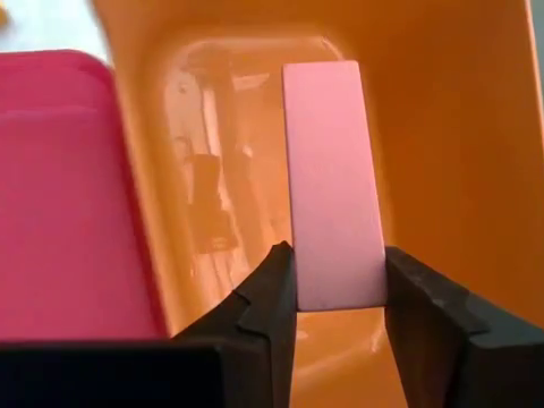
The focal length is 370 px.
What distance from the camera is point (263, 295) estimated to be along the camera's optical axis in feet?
0.245

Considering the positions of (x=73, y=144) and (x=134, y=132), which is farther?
(x=73, y=144)

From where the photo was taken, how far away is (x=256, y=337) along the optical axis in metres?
0.060

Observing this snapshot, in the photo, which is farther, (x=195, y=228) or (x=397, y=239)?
(x=397, y=239)

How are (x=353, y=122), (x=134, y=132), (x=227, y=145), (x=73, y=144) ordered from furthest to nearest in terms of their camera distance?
(x=227, y=145) > (x=73, y=144) > (x=134, y=132) > (x=353, y=122)

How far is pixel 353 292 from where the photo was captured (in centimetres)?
9.3

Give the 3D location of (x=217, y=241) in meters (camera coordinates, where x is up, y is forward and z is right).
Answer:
(-0.024, 0.237, -0.034)

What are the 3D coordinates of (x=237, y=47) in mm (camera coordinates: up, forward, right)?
(101, 241, -22)

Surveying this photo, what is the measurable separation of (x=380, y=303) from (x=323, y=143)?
4.6 cm

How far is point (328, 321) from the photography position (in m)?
0.265

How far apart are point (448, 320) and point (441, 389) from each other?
0.045ft

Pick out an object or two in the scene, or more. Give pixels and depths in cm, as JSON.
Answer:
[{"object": "orange bin", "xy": [478, 170], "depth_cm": 20.5}, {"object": "pink bar", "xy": [329, 180], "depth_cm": 10.2}]

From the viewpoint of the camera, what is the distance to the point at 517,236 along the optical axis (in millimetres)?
191

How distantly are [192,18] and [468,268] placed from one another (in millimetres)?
222

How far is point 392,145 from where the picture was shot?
261 millimetres

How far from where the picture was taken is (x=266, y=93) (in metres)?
0.248

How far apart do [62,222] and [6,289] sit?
4.3 centimetres

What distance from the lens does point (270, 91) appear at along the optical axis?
0.249m
